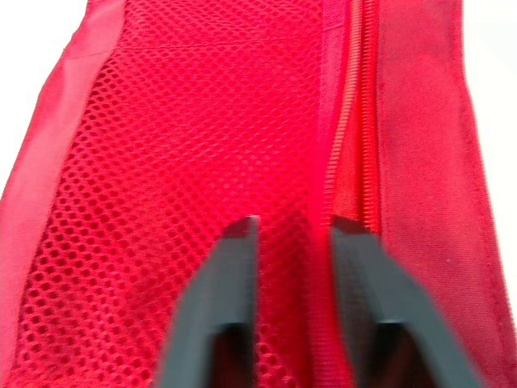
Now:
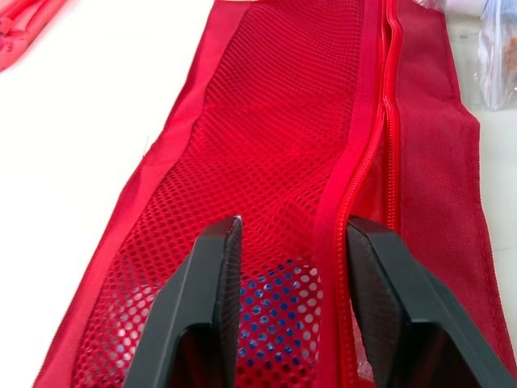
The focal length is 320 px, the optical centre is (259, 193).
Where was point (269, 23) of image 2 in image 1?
out of view
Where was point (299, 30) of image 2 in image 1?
out of view
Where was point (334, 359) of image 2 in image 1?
on the gripper
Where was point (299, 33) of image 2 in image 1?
out of view
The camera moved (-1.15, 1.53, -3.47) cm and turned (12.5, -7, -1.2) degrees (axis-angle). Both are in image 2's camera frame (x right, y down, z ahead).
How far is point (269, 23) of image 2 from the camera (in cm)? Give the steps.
Same point in image 1: out of view, so can't triangulate
Depth by eye ≈ 19.7 cm
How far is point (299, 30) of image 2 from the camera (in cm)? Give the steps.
Same point in image 1: out of view, so can't triangulate
Depth by eye ≈ 19.3 cm
